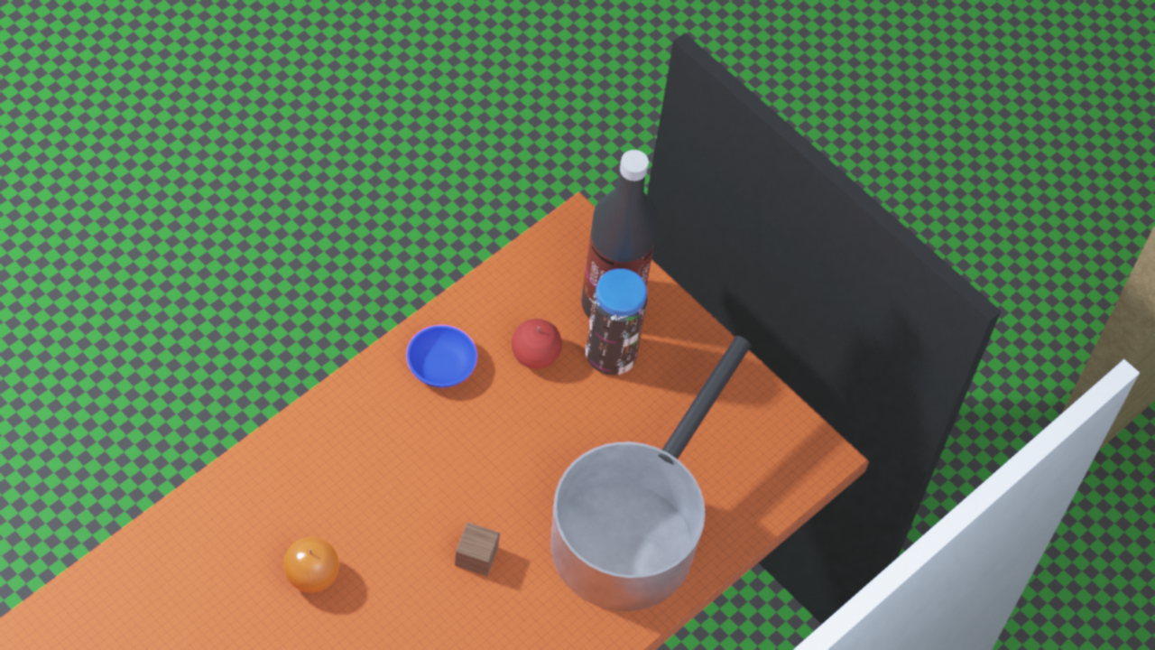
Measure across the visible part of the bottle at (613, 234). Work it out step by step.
True span ≈ 7.5 cm
Endpoints: (590, 231), (654, 241)
Span in pixels = sqrt((654 - 590)^2 + (241 - 231)^2) = 65 px
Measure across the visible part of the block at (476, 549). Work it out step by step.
True span ≈ 5.0 cm
Endpoints: (470, 569), (484, 528)
Span in pixels = sqrt((484 - 470)^2 + (569 - 528)^2) = 43 px
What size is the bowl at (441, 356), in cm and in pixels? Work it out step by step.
True span ≈ 8.2 cm
Endpoints: (407, 356), (475, 356)
Span in pixels = 475 - 407 = 68 px
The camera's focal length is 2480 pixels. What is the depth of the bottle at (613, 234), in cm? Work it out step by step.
Distance = focal length * true span / span in pixels = 2480 * 7.5 / 65 = 286.2 cm
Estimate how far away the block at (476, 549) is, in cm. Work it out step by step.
Distance = focal length * true span / span in pixels = 2480 * 5.0 / 43 = 288.4 cm
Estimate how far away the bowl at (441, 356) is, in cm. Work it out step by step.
Distance = focal length * true span / span in pixels = 2480 * 8.2 / 68 = 299.1 cm
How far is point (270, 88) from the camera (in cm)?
411.8
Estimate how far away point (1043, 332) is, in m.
3.981
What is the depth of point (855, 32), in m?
4.269
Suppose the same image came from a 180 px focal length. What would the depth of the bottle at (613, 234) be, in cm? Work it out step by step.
Distance = focal length * true span / span in pixels = 180 * 7.5 / 65 = 20.8 cm
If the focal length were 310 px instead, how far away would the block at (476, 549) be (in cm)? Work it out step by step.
Distance = focal length * true span / span in pixels = 310 * 5.0 / 43 = 36.0 cm
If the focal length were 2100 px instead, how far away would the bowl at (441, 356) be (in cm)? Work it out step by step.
Distance = focal length * true span / span in pixels = 2100 * 8.2 / 68 = 253.2 cm
